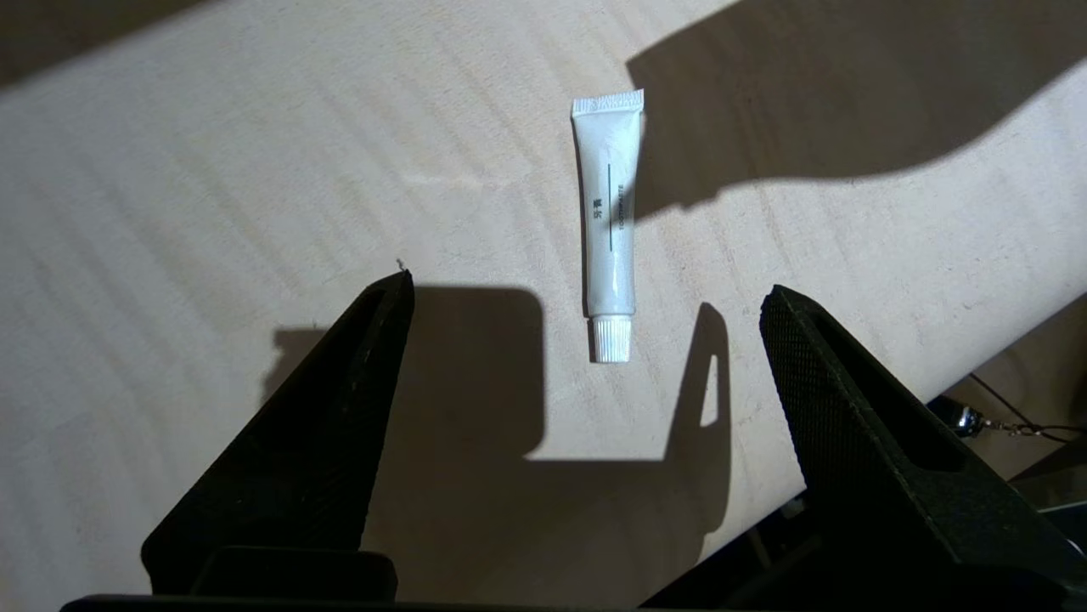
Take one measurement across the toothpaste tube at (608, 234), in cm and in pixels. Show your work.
Actual span ≈ 7.1 cm
Endpoints: (608, 95), (608, 362)
Span in pixels = 362 - 95 = 267 px
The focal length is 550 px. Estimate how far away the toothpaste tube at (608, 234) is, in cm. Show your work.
Distance from the camera = focal length * actual span / span in pixels = 550 * 7.1 / 267 = 14.6 cm
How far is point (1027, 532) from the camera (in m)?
0.066
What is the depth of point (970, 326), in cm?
16.8
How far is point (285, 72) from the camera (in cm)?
13.5
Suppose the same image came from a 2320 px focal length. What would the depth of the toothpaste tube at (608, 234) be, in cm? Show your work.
Distance from the camera = focal length * actual span / span in pixels = 2320 * 7.1 / 267 = 61.7 cm
